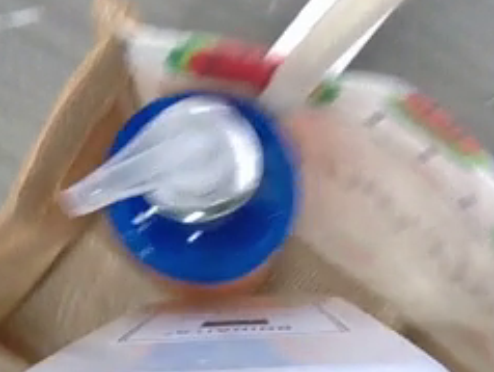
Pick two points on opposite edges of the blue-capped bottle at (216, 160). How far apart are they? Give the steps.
Physical span ≈ 5.5 cm
Edges: (142, 265), (256, 104)
Span in pixels = √((256 − 142)² + (265 − 104)²) = 197 px
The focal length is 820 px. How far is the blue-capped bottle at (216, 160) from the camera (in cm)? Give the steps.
Distance = focal length × physical span ÷ span in pixels = 820 × 5.5 ÷ 197 = 22.9 cm
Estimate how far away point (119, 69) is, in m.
0.220
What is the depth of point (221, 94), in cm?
22.4
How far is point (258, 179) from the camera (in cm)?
22.4
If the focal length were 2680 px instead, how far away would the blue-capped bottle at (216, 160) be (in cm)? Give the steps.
Distance = focal length × physical span ÷ span in pixels = 2680 × 5.5 ÷ 197 = 74.8 cm
